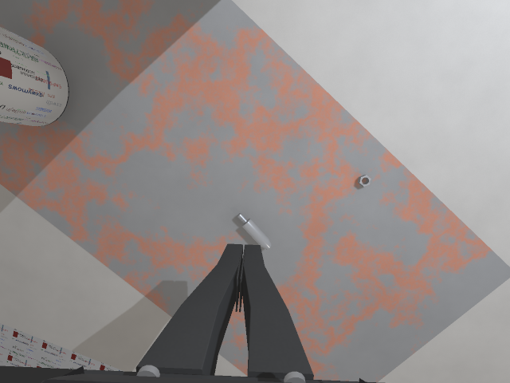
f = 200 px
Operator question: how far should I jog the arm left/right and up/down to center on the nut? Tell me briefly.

Slide 11.5 centimetres right and 3.9 centimetres up.

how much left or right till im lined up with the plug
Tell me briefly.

Estimate: 0.7 centimetres right.

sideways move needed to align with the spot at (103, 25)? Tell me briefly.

Approximately 13.2 centimetres left.

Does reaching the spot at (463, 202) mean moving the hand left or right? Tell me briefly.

Looks like right.

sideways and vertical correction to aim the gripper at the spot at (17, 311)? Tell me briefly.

Just 27.7 centimetres left and 12.0 centimetres down.

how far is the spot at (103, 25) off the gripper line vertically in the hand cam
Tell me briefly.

18.2 centimetres up relative to the gripper axis.

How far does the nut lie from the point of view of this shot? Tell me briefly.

The depth is 19.7 centimetres.

